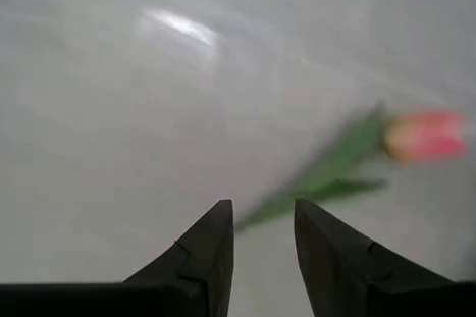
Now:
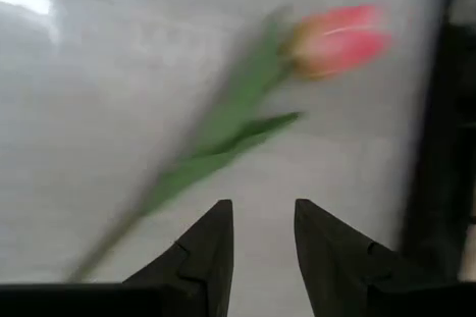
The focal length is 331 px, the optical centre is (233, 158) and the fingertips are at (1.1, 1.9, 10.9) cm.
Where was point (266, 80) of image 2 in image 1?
[360, 152]
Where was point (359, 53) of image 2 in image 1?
[441, 147]
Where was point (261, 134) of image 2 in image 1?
[349, 191]
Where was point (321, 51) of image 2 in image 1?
[407, 140]
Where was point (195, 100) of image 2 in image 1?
[301, 156]
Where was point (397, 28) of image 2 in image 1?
out of view
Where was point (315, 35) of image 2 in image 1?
[404, 127]
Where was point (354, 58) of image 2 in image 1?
[433, 152]
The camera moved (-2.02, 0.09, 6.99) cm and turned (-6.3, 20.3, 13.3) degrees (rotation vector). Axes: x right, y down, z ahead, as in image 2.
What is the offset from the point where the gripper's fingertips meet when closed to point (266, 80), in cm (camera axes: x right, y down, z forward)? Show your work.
Match in image 1: (360, 152)
Lens distortion: small
Corrected for the turn = (360, 152) rotated by (6.3, -20.3, -13.3) degrees = (230, 102)
Disparity in x = 230 - 266 = -36 px
Pixels from centre = 230 - 233 = -3 px
Depth = (focal length * move right - pixels from centre * move ahead) / disparity = (331 * (-2.02) - (-3) * 6.99) / (-36) = (-668.62 - (-20.97)) / (-36) = -647.65 / (-36) = 18.0 cm
Right of the camera = (x - centre x) * depth / focal length = (266 - 233) * 18.0 / 331 = 1.8 cm
Down from the camera = (y - centre y) * depth / focal length = (80 - 158) * 18.0 / 331 = -4.2 cm
Offset = (right, down, depth) - fingertips = (1.8, -4.2, 18.0) - (1.1, 1.9, 10.9) = (0.7, -6.1, 7.1) cm
Between the fingers? no
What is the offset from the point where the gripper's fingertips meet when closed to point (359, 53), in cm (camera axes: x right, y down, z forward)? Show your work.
Match in image 1: (441, 147)
Lens distortion: small
Corrected for the turn = (441, 147) rotated by (6.3, -20.3, -13.3) degrees = (294, 85)
Disparity in x = 294 - 359 = -65 px
Pixels from centre = 294 - 233 = 61 px
Depth = (focal length * move right - pixels from centre * move ahead) / disparity = (331 * (-2.02) - 61 * 6.99) / (-65) = (-668.62 - 426.39) / (-65) = -1095.01 / (-65) = 16.8 cm
Right of the camera = (x - centre x) * depth / focal length = (359 - 233) * 16.8 / 331 = 6.4 cm
Down from the camera = (y - centre y) * depth / focal length = (53 - 158) * 16.8 / 331 = -5.3 cm
Offset = (right, down, depth) - fingertips = (6.4, -5.3, 16.8) - (1.1, 1.9, 10.9) = (5.3, -7.2, 5.9) cm
Between the fingers? no
